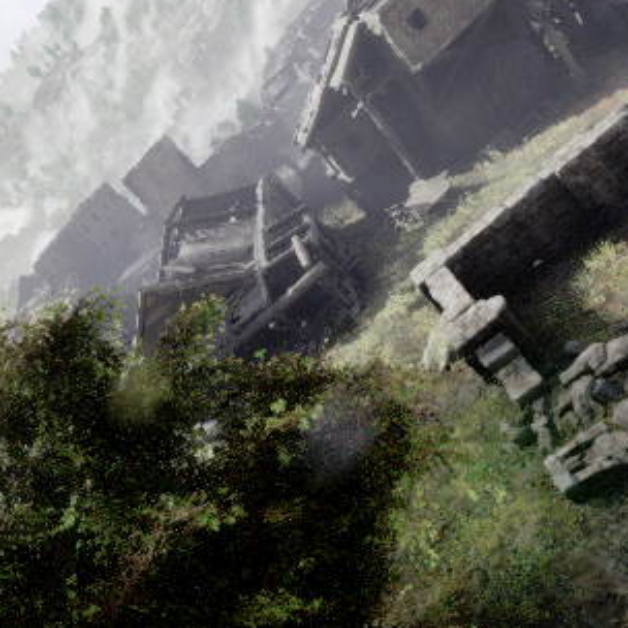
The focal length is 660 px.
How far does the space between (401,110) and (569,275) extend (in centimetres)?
1980

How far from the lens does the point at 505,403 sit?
57.6 feet

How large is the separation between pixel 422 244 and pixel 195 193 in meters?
36.7

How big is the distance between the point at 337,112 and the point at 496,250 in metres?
21.1

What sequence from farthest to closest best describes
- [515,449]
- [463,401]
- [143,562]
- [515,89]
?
1. [515,89]
2. [463,401]
3. [515,449]
4. [143,562]

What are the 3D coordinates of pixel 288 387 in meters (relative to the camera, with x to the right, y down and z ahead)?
(-0.41, 1.07, 9.23)

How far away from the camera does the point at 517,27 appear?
1371 inches

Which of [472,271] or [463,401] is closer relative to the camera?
[463,401]

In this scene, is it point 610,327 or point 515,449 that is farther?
point 610,327

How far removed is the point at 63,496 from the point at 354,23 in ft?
109

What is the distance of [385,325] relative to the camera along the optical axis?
25666 mm

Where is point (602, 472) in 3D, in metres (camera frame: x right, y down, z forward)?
(5.24, 3.03, 12.80)

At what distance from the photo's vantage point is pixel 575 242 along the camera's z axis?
22153mm

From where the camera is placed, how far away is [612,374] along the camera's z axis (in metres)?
15.4

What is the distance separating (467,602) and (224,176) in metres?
54.9

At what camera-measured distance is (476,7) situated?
32.5 meters

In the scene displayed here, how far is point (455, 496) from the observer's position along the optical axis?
621 inches

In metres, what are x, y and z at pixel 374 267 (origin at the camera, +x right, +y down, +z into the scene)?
(2.64, -1.97, 32.74)

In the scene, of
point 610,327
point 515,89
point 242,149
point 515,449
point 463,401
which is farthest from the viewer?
point 242,149

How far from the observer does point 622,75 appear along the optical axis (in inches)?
1251

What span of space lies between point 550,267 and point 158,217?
47.0m

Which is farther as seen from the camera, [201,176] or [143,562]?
[201,176]

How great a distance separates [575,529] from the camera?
12.6 meters
